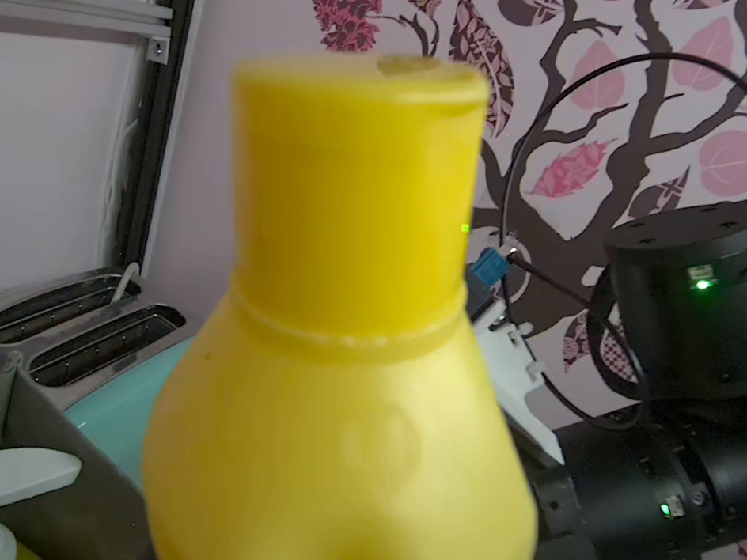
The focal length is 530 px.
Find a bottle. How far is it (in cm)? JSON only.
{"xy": [341, 505], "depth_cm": 5.6}
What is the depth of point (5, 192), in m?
0.567
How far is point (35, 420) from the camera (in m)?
0.245
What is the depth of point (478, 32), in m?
0.544
